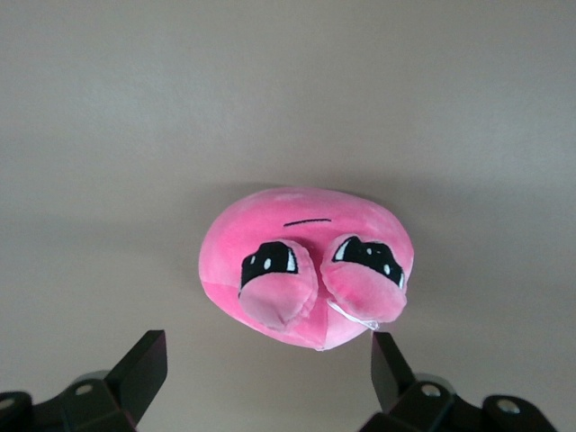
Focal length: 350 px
Please determine whether the pink toy at (306, 269) is closer to the camera than the spot at pixel (114, 339). Format: JSON
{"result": true}
For this image, determine the depth of the spot at pixel (307, 67). (Unit: mm) Format: JSON
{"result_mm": 349}
Does the spot at pixel (490, 260) sit beyond the 700 mm mark from the camera? Format: JSON
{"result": false}
I'm checking: the spot at pixel (524, 272) further than 600 mm from the camera? Format: JSON
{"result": false}
In three-dimensional space, how far apart are the pink toy at (306, 269) and the spot at pixel (428, 328), in mm? Format: JSON
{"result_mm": 266}
Quick one: depth of the spot at pixel (428, 328), in mm? Format: JSON
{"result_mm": 407}
The spot at pixel (281, 119) is how far from the camera, in mm? Format: JSON
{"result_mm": 360}
